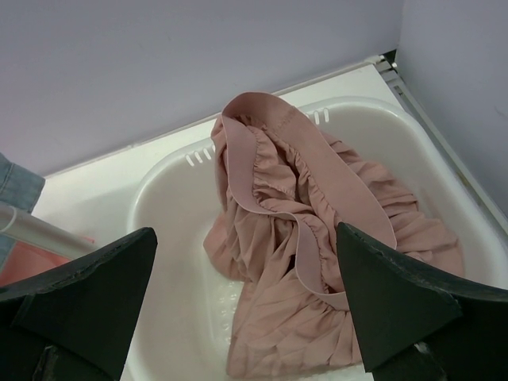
Right or left: which way to slide the gripper toward the dusty-pink ruffled skirt at (317, 270)?
Answer: right
How far does the white plastic basin at (163, 186) sit to either side of the jaws?
Answer: 0.108m left
Estimate how much forward motion is left before the fingertips draw even with the white plastic basin at (163, 186).
Answer: 0.174m
Forward gap along the approach axis between gripper tips and the dusty-pink ruffled skirt at (317, 270)?
Answer: 0.047m
